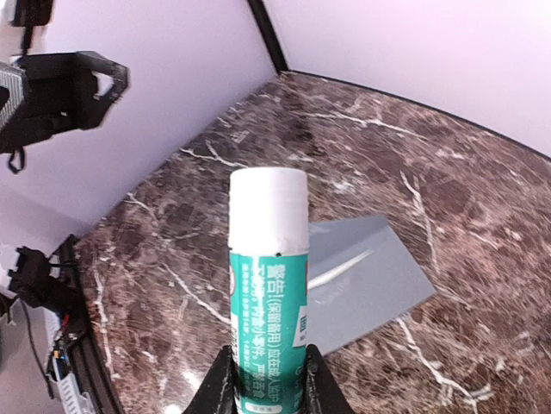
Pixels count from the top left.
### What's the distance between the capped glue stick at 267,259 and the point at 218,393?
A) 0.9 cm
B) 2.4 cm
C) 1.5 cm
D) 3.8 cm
D) 3.8 cm

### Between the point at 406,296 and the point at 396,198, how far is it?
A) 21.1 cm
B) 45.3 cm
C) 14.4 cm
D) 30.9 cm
C) 14.4 cm

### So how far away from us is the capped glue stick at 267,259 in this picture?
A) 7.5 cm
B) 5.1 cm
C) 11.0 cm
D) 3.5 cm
A) 7.5 cm

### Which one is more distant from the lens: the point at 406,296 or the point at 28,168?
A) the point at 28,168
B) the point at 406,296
A) the point at 28,168

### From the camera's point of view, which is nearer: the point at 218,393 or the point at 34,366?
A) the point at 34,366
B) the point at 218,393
B) the point at 218,393

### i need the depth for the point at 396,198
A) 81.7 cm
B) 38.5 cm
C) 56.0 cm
B) 38.5 cm

